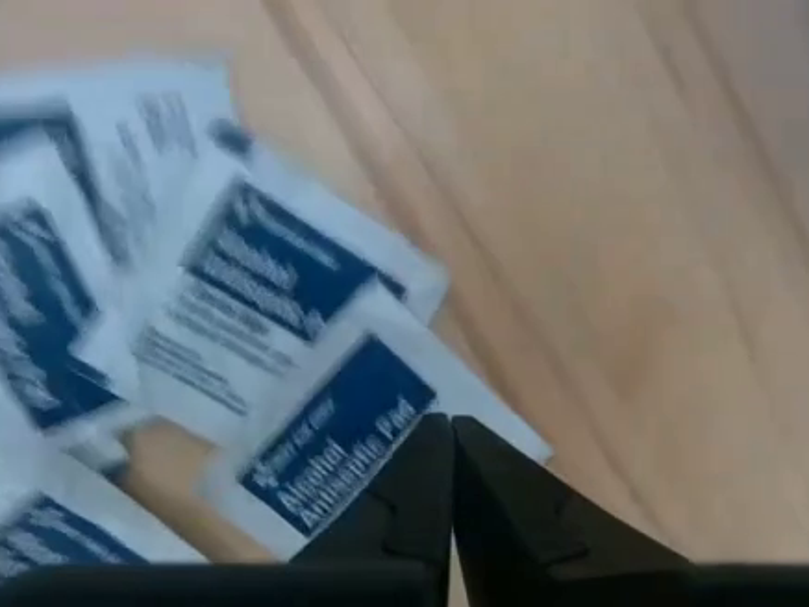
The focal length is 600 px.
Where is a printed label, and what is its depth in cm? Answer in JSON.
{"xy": [324, 456], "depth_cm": 11.3}
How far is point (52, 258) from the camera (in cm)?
10.2
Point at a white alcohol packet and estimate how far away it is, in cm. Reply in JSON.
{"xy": [49, 517], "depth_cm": 10.7}
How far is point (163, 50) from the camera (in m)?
0.103
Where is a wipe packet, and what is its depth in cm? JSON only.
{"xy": [271, 256], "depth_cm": 10.8}
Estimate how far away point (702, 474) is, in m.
0.126
